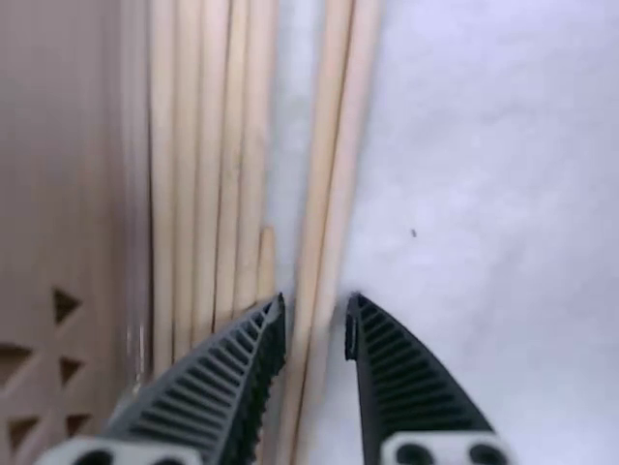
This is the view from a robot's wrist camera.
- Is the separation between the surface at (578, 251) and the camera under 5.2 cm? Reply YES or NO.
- NO.
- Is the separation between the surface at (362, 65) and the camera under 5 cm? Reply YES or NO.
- NO.
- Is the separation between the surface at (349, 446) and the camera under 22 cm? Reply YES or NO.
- YES.
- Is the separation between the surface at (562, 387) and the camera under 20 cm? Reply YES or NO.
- YES.
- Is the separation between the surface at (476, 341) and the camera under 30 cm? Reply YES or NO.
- YES.
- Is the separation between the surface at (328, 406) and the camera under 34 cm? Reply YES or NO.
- YES.
